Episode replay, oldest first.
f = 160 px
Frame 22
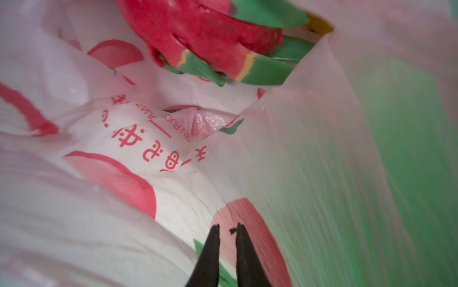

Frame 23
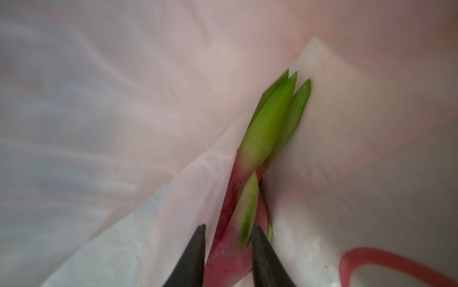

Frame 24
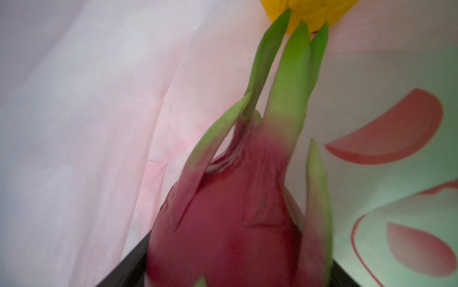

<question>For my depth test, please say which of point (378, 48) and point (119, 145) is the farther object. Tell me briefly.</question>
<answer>It's point (119, 145).</answer>
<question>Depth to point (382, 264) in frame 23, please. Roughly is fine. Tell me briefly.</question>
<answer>Depth: 71 mm.</answer>
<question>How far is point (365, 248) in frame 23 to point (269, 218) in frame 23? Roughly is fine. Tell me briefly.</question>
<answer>My estimate is 73 mm.</answer>
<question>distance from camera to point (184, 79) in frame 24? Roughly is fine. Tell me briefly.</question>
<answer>Depth: 170 mm.</answer>
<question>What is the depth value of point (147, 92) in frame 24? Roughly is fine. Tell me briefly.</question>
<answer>Looks like 190 mm.</answer>
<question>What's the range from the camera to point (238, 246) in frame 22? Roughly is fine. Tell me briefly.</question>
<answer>It's roughly 77 mm from the lens.</answer>
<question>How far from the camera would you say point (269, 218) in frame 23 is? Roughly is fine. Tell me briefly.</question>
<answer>It's roughly 142 mm from the lens.</answer>
